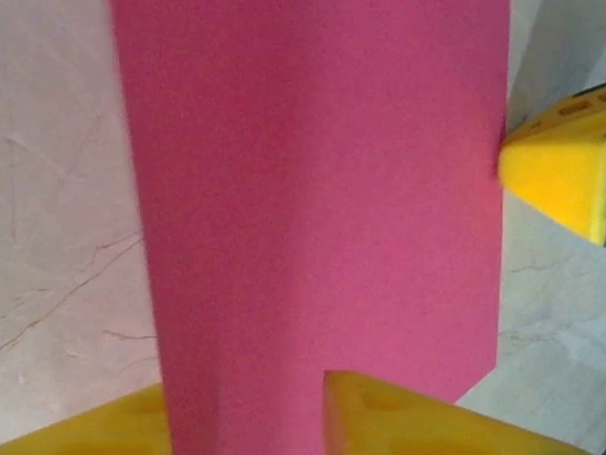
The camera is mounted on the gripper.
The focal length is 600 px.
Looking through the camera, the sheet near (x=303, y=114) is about 13.4 cm away.
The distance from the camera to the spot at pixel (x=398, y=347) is 18.7 cm.
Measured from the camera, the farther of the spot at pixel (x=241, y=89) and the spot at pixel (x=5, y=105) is the spot at pixel (x=241, y=89).
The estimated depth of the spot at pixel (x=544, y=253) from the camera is 25.4 cm.
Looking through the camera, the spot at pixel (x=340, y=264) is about 15.7 cm away.
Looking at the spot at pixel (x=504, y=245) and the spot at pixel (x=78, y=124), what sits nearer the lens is the spot at pixel (x=78, y=124).
